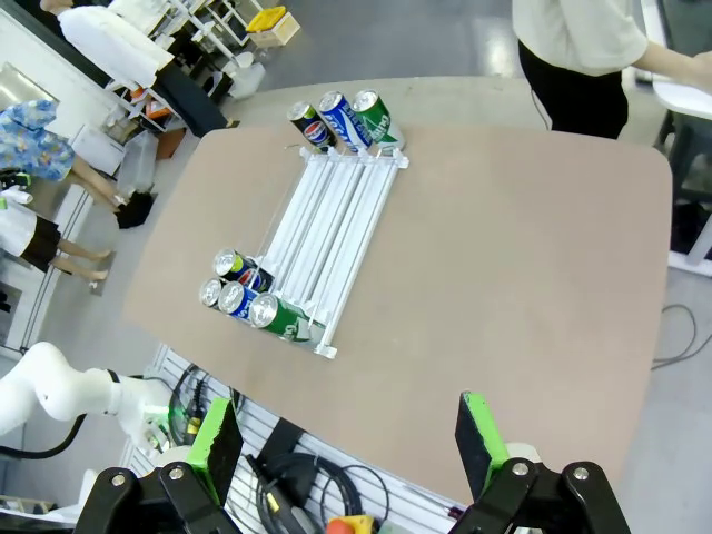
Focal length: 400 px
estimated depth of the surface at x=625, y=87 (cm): 147.0
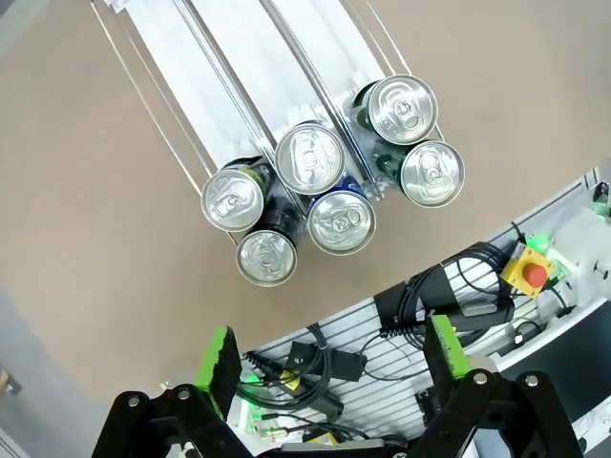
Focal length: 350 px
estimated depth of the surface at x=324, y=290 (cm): 43.8
